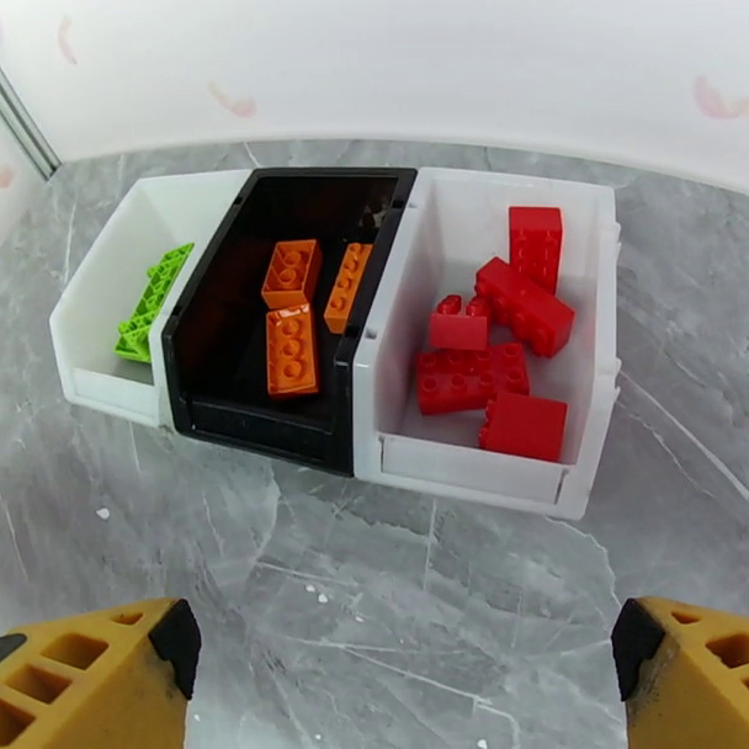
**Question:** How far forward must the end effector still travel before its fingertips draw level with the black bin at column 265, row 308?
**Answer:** ~28.8 centimetres

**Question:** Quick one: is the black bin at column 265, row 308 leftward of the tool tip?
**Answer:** yes

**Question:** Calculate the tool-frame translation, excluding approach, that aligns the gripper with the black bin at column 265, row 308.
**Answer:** 10.0 centimetres to the left / 3.7 centimetres down

